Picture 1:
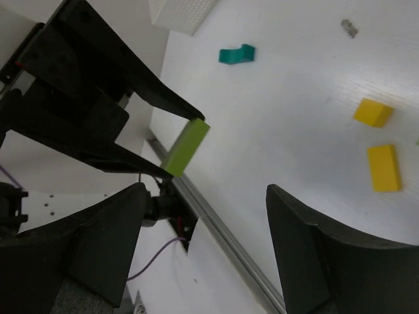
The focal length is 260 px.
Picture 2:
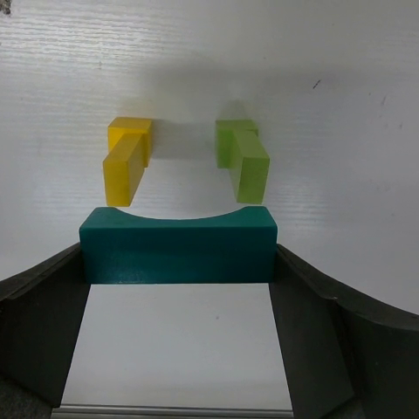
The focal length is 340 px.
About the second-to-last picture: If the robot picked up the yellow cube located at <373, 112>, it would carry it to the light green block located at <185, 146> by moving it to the left in the frame.
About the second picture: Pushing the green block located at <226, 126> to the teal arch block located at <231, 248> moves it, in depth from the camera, closer
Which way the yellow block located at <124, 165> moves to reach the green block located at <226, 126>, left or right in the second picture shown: right.
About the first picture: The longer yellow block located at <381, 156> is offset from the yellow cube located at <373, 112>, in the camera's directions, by 13 mm to the right, 47 mm down and 5 mm forward.
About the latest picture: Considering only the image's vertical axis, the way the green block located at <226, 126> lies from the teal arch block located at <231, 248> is up.
